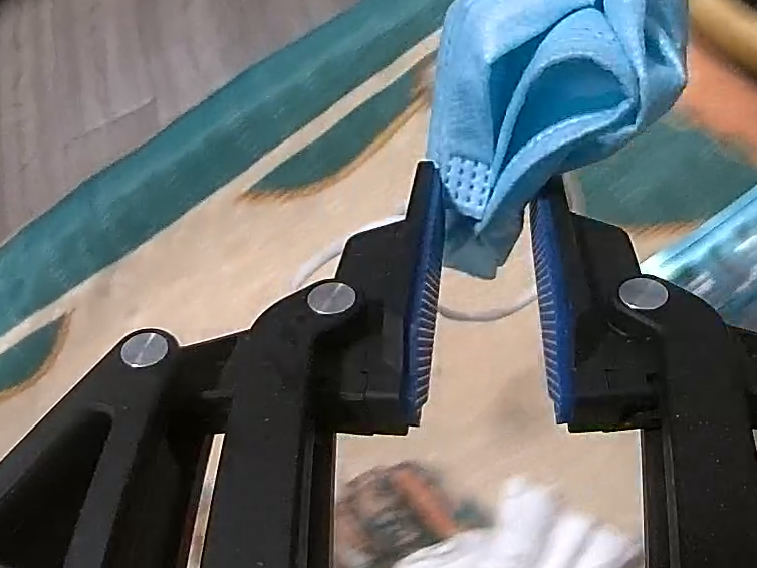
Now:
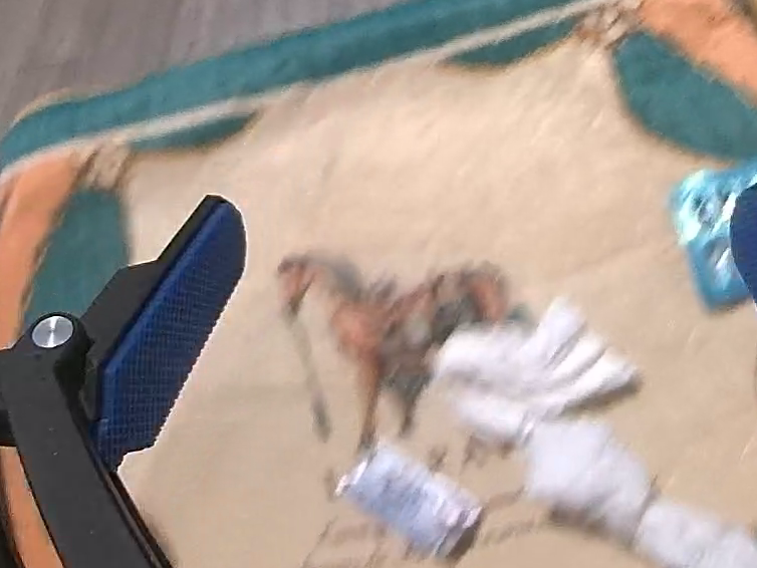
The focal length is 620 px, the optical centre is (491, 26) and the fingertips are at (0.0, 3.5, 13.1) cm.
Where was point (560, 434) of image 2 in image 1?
out of view
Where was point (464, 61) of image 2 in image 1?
[280, 182]
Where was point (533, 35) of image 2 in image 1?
[362, 117]
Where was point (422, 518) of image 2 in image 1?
out of view
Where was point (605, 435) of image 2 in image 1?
out of view
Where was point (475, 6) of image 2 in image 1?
[277, 94]
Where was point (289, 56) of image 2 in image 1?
[73, 231]
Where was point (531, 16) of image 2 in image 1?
[353, 90]
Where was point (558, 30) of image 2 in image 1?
[394, 99]
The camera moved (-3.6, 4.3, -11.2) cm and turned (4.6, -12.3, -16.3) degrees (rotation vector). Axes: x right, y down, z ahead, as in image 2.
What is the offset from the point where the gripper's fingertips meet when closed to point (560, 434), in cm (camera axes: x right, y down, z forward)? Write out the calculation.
In image 1: out of view, so can't triangulate
Depth ≈ 21.6 cm
Right of the camera ≈ 2.9 cm
Down from the camera ≈ 16.9 cm
From the fingertips = (right, down, depth) − fingertips = (2.9, 16.9, 21.6) − (0.0, 3.5, 13.1) = (2.9, 13.4, 8.5) cm
Would the fingertips close on that exact spot? no
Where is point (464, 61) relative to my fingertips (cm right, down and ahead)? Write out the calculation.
In image 1: (280, 182)
Lens distortion: large, but it mostly cancels out here
Corrected for the turn = (280, 182) rotated by (-4.6, 12.3, 16.3) degrees = (376, 180)
Disparity in y = 180 − 61 = 119 px
Pixels from centre = 180 − 26 = 154 px
Depth = (focal length × move down − pixels from centre × move ahead) / disparity = (620 × 4.3 − 154 × (-11.2)) / 119 = (2666 − (-1724.8)) / 119 = 4390.8 / 119 = 36.9 cm
Right of the camera = (x − centre x) × depth / focal length = (464 − 491) × 36.9 / 620 = -1.6 cm
Down from the camera = (y − centre y) × depth / focal length = (61 − 26) × 36.9 / 620 = 2.1 cm
From the fingertips = (right, down, depth) − fingertips = (-1.6, 2.1, 36.9) − (0.0, 3.5, 13.1) = (-1.6, -1.4, 23.8) cm
Would the fingertips close on that exact spot? no
